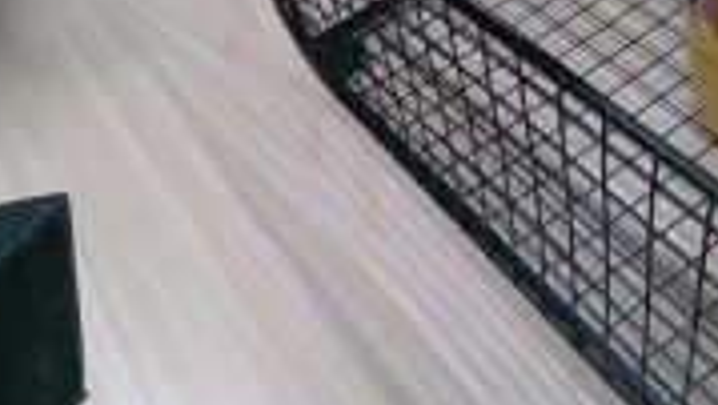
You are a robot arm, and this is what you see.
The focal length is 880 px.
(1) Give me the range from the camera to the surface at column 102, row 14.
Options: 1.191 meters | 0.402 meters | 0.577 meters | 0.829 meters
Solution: 0.402 meters
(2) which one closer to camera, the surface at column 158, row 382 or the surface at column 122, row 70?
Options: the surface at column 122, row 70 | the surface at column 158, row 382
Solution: the surface at column 158, row 382
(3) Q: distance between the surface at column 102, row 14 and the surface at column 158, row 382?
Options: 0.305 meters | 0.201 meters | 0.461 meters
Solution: 0.201 meters
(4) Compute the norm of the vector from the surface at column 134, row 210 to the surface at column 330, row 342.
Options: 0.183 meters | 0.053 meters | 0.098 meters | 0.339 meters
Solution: 0.098 meters
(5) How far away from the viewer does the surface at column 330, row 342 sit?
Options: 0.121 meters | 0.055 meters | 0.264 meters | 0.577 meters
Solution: 0.264 meters
